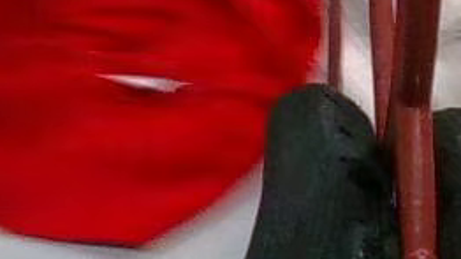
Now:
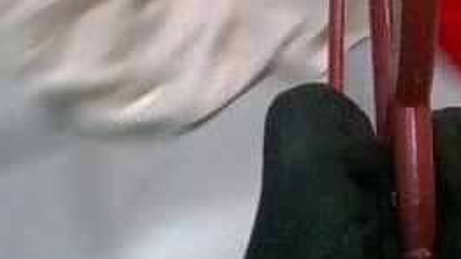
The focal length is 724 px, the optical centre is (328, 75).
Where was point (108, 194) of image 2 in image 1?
out of view
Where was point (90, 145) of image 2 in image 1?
out of view
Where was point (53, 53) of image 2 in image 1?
out of view
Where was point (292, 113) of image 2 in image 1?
on the gripper
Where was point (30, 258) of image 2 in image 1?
out of view
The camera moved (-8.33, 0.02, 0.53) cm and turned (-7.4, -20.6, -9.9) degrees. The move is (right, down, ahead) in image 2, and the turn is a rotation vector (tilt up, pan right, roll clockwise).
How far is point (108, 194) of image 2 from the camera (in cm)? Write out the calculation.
Match in image 1: out of view, so can't triangulate
Estimated depth ≈ 23.8 cm
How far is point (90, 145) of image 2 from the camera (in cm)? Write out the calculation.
Match in image 1: out of view, so can't triangulate
Estimated depth ≈ 25.3 cm
